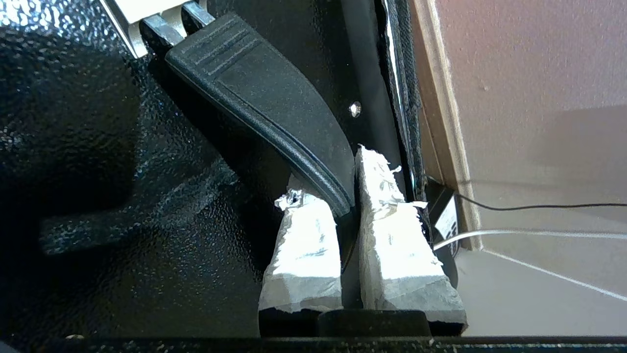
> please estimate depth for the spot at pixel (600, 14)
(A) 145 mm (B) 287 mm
B
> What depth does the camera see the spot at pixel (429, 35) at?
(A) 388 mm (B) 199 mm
A
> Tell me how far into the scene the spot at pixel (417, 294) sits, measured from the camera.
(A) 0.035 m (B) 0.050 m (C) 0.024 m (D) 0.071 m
D
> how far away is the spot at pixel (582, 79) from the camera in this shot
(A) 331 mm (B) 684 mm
A
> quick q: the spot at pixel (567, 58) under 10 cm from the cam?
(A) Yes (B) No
B
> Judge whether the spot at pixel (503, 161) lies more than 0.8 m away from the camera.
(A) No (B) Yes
A
